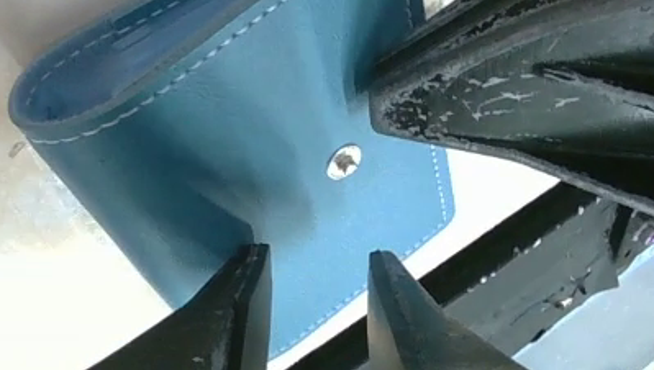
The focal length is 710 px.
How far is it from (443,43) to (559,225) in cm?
21.2

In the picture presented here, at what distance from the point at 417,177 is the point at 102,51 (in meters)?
0.09

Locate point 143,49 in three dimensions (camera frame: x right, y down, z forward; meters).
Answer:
(-0.029, -0.021, 0.111)

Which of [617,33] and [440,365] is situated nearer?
[440,365]

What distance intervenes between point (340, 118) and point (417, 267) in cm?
12.8

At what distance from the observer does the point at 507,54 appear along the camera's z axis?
4.52 inches

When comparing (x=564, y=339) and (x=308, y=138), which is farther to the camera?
(x=564, y=339)

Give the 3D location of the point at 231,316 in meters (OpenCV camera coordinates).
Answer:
(-0.014, 0.019, 0.103)

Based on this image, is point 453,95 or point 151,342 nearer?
point 151,342

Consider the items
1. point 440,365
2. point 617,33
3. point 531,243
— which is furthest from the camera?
point 531,243

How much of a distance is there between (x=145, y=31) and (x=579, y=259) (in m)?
0.29

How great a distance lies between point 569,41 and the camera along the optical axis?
109mm

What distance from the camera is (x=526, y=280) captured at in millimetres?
328

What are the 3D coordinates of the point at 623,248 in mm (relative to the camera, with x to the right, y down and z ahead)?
(151, 32, 364)

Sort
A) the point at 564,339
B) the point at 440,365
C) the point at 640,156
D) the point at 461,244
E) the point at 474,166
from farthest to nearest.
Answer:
the point at 564,339
the point at 461,244
the point at 474,166
the point at 640,156
the point at 440,365

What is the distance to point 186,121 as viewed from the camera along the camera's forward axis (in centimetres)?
11.6

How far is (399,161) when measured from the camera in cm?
16.2

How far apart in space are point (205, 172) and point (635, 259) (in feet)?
1.08

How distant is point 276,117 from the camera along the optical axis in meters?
0.13

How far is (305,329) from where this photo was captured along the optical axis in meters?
0.18

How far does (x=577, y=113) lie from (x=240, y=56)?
58mm

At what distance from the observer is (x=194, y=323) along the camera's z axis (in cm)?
10.0

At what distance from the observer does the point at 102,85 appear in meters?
0.11
